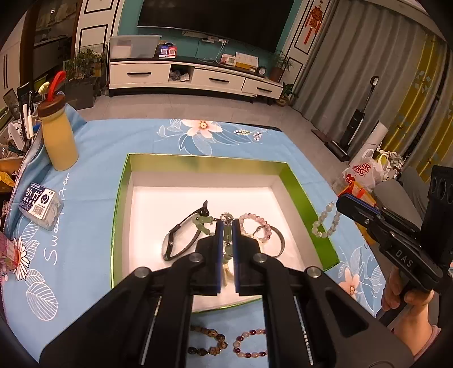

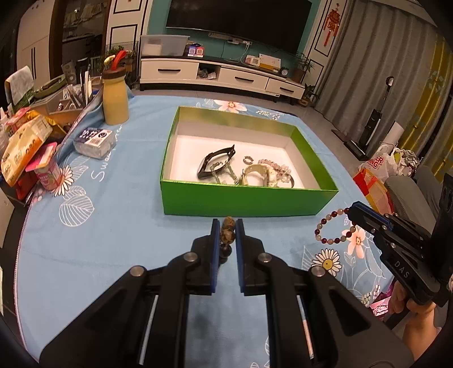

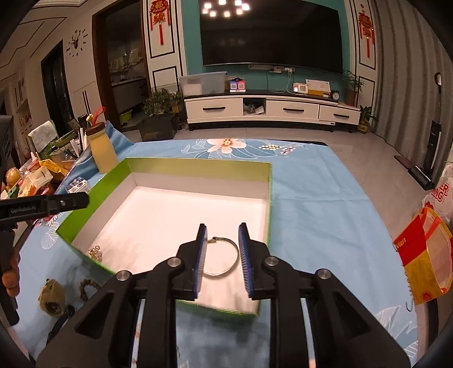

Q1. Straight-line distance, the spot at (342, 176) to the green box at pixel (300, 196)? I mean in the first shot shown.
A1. 112.1 cm

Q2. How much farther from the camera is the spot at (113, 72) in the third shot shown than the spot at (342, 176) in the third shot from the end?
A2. 149.3 cm

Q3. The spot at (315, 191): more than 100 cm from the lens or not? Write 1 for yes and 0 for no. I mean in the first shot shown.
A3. 0

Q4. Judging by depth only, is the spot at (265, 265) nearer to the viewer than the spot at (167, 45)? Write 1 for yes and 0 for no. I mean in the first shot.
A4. 1

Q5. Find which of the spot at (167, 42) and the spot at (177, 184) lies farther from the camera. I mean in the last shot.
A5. the spot at (167, 42)

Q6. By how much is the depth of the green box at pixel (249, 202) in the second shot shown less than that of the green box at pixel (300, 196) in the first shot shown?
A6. 4.2 cm

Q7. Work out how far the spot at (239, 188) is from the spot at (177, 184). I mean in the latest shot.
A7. 11.3 cm

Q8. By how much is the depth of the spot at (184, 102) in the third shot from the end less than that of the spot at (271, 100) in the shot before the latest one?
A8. 52.7 cm

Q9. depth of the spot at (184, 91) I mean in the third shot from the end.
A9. 164.7 cm

